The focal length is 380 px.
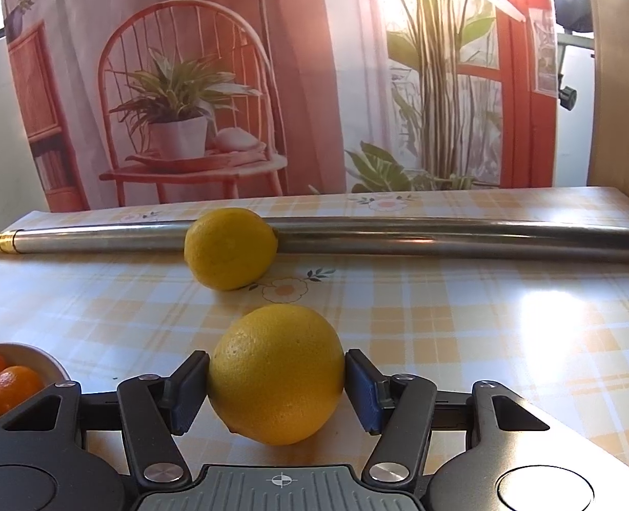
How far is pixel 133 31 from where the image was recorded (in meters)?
0.625

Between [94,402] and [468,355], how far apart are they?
0.585 ft

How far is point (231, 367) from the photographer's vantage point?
11.2cm

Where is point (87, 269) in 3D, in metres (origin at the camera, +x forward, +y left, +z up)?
(0.320, 0.214, -0.012)

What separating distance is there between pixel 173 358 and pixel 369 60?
22.38 inches

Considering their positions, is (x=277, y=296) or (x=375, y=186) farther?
(x=375, y=186)

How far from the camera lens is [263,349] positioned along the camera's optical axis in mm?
112

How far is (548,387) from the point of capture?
0.526 ft

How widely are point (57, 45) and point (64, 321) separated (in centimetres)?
80.2

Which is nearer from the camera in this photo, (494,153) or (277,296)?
(277,296)

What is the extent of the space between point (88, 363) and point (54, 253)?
21.8 cm

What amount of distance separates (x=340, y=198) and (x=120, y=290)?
0.245m

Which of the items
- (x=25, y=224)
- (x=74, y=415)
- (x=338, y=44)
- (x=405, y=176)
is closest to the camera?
(x=74, y=415)

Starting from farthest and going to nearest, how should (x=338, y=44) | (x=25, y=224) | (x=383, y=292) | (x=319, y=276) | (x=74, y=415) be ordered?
(x=338, y=44)
(x=25, y=224)
(x=319, y=276)
(x=383, y=292)
(x=74, y=415)

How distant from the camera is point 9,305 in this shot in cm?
27.7

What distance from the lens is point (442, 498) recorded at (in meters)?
0.049

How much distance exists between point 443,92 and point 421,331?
1.673 feet

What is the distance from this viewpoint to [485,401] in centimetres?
7.9

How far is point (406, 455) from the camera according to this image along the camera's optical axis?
0.063m

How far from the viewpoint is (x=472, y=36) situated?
517mm

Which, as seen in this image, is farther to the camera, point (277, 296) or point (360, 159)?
point (360, 159)

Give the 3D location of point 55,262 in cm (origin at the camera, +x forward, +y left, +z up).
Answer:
(34.1, 27.3, -0.5)

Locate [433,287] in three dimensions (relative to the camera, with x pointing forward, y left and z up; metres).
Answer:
(0.247, -0.080, -0.021)
